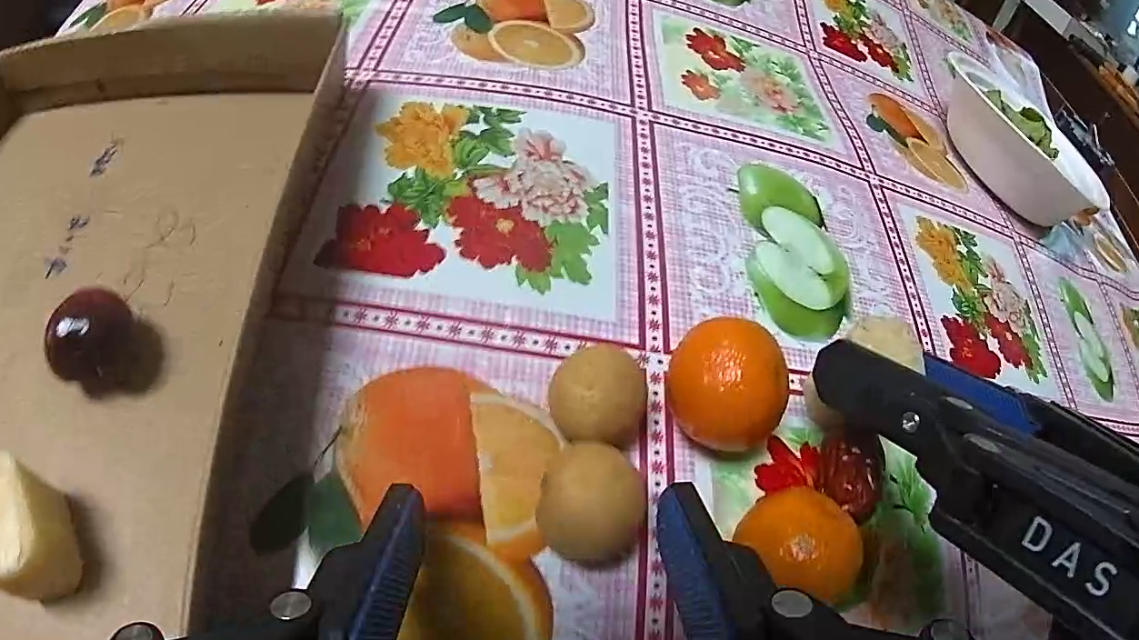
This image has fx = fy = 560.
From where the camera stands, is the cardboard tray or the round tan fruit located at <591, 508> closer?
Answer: the round tan fruit
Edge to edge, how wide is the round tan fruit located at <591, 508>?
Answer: 2.5 centimetres
